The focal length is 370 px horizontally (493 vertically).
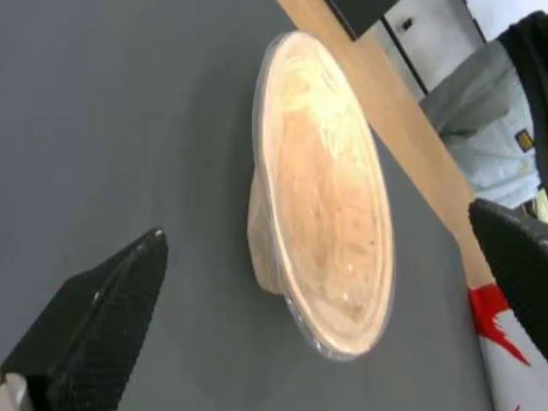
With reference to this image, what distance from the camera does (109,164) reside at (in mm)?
214

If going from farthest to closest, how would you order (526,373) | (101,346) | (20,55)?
(526,373) > (20,55) > (101,346)

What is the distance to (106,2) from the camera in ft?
0.815

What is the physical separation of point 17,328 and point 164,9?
0.204 meters

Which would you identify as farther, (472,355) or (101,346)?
(472,355)

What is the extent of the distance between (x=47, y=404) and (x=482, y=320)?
26.61 inches

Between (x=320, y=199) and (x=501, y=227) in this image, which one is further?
(x=320, y=199)

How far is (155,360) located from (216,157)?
0.404ft

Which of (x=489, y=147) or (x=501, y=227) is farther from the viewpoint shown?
(x=489, y=147)

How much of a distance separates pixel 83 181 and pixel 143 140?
0.046 meters

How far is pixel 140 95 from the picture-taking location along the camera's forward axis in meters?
0.246

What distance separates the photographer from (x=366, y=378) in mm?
330

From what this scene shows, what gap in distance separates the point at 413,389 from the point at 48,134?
37.2 centimetres

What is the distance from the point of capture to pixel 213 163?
277 millimetres

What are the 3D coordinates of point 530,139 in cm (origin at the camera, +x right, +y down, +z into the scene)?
(73.9, -14.3, 102.4)

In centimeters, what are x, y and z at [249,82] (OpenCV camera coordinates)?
(-2.3, -8.7, 34.3)

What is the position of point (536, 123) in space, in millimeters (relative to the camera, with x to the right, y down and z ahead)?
(724, -170, 979)

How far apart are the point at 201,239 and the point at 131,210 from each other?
0.049 meters

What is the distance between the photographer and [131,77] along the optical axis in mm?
245

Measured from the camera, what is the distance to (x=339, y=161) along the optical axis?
0.335m

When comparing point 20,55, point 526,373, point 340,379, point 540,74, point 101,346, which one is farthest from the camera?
point 540,74

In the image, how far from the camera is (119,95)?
23.4 centimetres

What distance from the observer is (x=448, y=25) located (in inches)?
113.05
